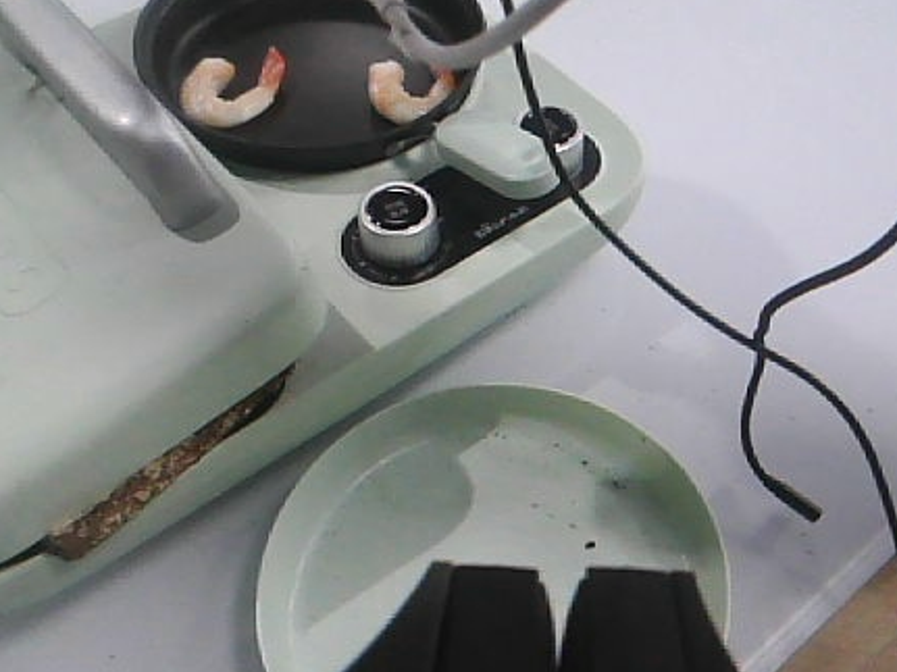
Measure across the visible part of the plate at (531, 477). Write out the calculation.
Actual size ≈ 18.0 cm
Edge pixels: (260, 573), (698, 490)
Apparent size = √((698 − 260)² + (573 − 490)²) = 446 px
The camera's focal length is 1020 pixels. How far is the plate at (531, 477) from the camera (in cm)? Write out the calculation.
Depth = focal length × actual size / apparent size = 1020 × 18.0 / 446 = 41.2 cm
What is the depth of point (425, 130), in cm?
47.5
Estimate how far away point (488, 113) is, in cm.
49.5
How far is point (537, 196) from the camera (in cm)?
42.8
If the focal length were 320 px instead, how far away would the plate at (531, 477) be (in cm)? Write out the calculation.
Depth = focal length × actual size / apparent size = 320 × 18.0 / 446 = 12.9 cm
